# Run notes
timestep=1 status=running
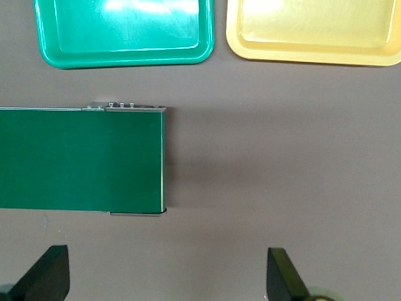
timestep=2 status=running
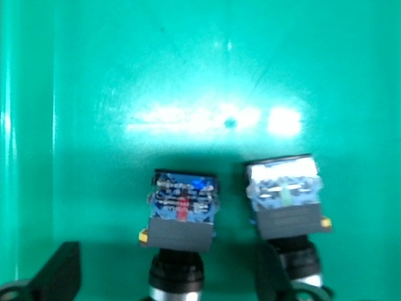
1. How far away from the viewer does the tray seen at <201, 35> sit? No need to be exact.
Seen from the camera, the tray seen at <201, 35> lies at a depth of 199 mm.
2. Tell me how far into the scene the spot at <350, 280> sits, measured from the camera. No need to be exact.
The distance from the camera to the spot at <350, 280> is 201 mm.
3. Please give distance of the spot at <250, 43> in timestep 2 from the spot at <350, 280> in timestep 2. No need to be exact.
The segment joining the spot at <250, 43> in timestep 2 and the spot at <350, 280> in timestep 2 has a length of 151 mm.
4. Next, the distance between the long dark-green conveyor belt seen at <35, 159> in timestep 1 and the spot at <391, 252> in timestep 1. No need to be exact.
Measured in 3D, the distance from the long dark-green conveyor belt seen at <35, 159> in timestep 1 to the spot at <391, 252> in timestep 1 is 593 mm.
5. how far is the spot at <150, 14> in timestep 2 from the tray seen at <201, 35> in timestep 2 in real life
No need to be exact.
The distance of the tray seen at <201, 35> in timestep 2 from the spot at <150, 14> in timestep 2 is about 33 mm.
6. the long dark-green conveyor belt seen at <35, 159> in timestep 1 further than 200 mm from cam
yep
